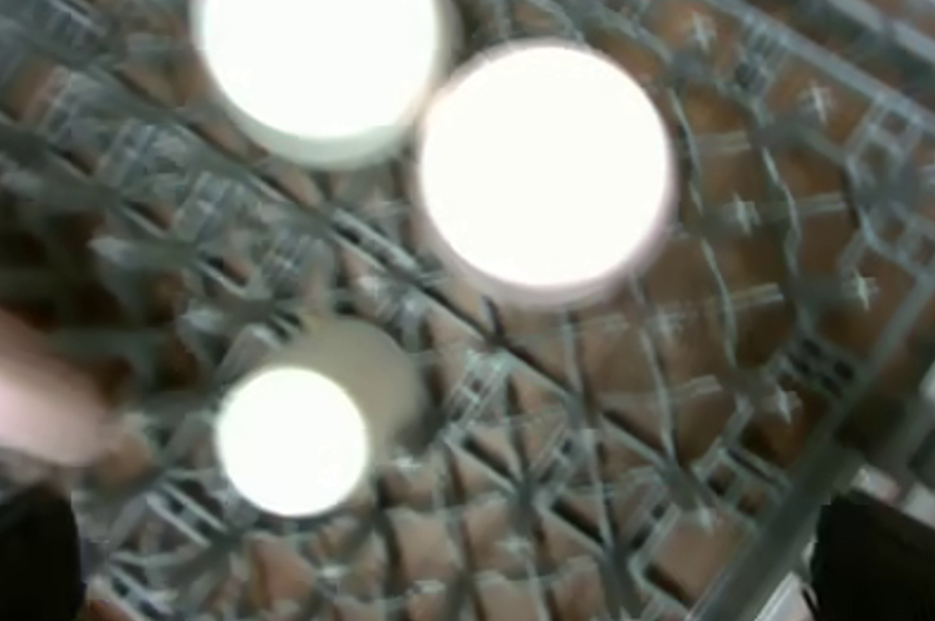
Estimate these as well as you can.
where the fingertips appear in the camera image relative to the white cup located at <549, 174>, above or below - Below.
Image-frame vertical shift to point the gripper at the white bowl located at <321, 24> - Up.
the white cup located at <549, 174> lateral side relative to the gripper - Right.
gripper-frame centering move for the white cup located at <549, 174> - Right 3.9 centimeters and down 2.8 centimeters.
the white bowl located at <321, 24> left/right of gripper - Left.
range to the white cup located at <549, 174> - 30.1 centimeters.
